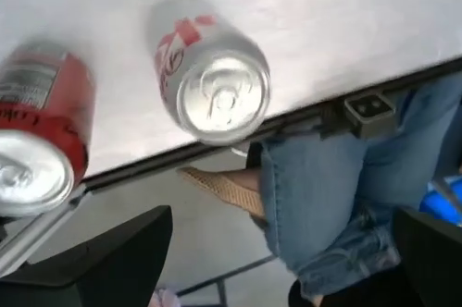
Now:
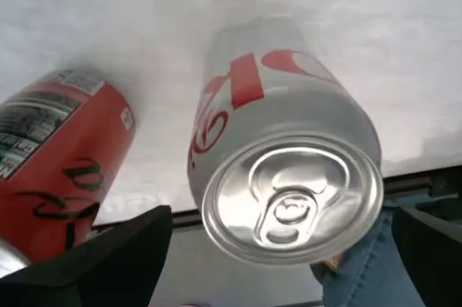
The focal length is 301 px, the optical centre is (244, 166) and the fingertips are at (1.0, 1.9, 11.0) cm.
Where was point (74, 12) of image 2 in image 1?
out of view
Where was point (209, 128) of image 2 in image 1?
[174, 59]
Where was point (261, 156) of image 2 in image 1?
[205, 70]
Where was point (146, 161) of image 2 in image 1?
[109, 116]
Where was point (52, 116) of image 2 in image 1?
[44, 74]
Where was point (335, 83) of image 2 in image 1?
[239, 31]
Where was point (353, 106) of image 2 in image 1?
[251, 41]
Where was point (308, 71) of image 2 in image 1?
[222, 25]
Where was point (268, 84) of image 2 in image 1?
[202, 32]
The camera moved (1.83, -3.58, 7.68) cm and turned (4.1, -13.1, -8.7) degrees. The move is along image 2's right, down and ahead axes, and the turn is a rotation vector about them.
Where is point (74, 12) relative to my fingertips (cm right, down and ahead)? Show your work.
Same point in image 1: out of view, so can't triangulate
Depth by eye ≈ 16.2 cm
Right of the camera ≈ -9.3 cm
Down from the camera ≈ -8.4 cm
Offset = (right, down, depth) - fingertips = (-9.3, -8.4, 16.2) - (1.0, 1.9, 11.0) = (-10.3, -10.3, 5.2) cm
If I closed now, would that point be between the fingertips? no
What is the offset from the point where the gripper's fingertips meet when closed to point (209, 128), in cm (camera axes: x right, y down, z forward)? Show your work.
Same point in image 1: (174, 59)
Lens distortion: small
Without the rotation = (174, 59) rotated by (-4.1, 13.1, 8.7) degrees = (259, 81)
Disparity in x = 259 - 209 = 50 px
Pixels from centre = 259 - 244 = 15 px
Depth = (focal length · move right - pixels from centre · move ahead) / disparity = (301 · 1.83 - 15 · 7.68) / 50 = (550.83 - 115.2) / 50 = 435.63 / 50 = 8.7 cm
Right of the camera = (x - centre x) · depth / focal length = (209 - 244) · 8.7 / 301 = -1.0 cm
Down from the camera = (y - centre y) · depth / focal length = (128 - 166) · 8.7 / 301 = -1.1 cm
Offset = (right, down, depth) - fingertips = (-1.0, -1.1, 8.7) - (1.0, 1.9, 11.0) = (-2.0, -3.0, -2.3) cm
If I closed now, would that point be between the fingertips? no
